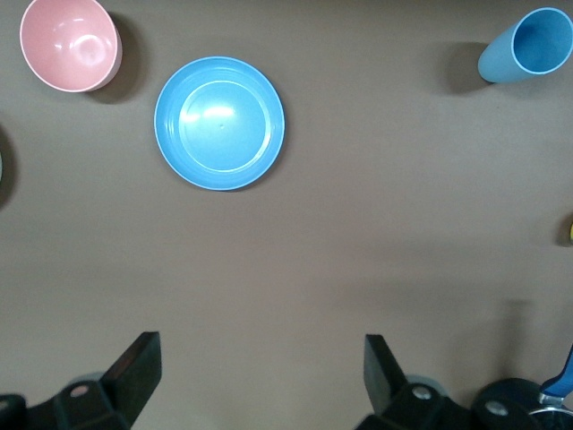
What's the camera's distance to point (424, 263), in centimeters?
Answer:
58.3 centimeters or so.
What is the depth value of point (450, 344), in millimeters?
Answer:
It's 606 millimeters away.
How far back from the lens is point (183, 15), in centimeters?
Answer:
Close to 52.7 centimeters.
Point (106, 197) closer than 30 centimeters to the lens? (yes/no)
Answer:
No
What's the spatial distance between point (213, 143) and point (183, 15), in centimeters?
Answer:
Straight line: 19.9 centimeters.
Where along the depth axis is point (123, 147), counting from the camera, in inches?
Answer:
21.9 inches or so.
